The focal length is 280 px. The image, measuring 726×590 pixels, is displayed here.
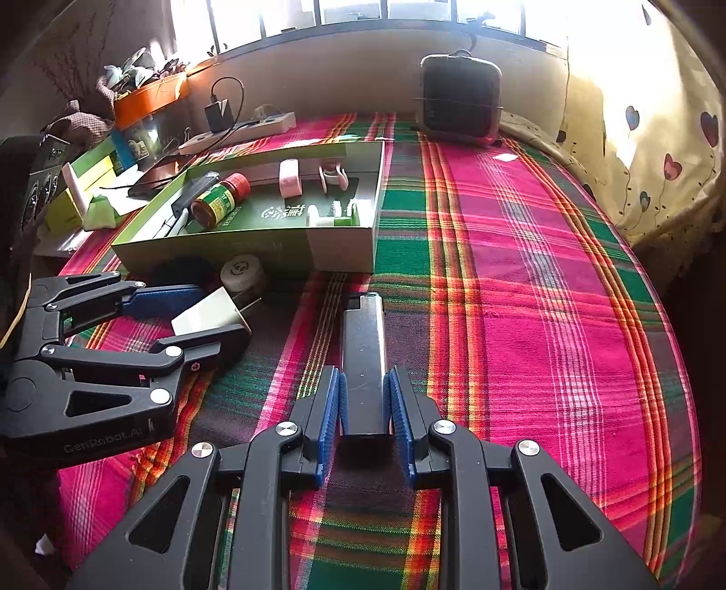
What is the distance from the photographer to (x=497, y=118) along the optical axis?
0.28m

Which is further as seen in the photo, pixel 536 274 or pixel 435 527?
pixel 536 274

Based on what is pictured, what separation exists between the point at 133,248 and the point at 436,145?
14.46 inches

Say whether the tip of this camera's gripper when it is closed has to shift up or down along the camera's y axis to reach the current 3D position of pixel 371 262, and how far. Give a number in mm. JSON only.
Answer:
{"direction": "up", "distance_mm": 62}

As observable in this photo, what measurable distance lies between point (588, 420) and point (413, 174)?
259 mm

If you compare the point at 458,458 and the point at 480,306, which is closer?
the point at 458,458

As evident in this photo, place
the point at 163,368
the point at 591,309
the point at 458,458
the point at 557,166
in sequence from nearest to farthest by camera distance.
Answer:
the point at 458,458 < the point at 163,368 < the point at 591,309 < the point at 557,166

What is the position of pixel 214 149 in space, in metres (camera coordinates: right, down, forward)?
(-0.284, -0.301, 0.425)

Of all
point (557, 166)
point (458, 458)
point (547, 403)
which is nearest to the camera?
point (458, 458)

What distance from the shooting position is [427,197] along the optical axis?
0.23 metres

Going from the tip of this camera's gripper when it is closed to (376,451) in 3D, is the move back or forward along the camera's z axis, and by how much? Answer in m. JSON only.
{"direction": "back", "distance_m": 0.022}

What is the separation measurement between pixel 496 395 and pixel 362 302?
0.272 feet

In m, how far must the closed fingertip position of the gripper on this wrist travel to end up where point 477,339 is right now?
0.06

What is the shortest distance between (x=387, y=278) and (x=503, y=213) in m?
0.13

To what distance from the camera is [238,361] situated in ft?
0.46

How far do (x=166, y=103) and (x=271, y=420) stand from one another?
0.76m

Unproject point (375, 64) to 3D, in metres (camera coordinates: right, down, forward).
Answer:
(0.028, -0.485, 0.409)

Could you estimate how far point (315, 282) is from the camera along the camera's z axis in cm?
17.2

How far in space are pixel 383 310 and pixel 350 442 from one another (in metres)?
0.07

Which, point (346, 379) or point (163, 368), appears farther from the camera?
point (346, 379)

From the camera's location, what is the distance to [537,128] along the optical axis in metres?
0.38

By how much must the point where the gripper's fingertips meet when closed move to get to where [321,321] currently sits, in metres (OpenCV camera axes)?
(-0.023, -0.027, 0.025)

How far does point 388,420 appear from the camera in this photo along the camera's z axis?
0.11m

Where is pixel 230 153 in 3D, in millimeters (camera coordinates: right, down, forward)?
(-220, -256, 384)

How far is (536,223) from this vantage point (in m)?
0.20

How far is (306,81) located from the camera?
1.499ft

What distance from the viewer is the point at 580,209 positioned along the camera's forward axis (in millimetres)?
221
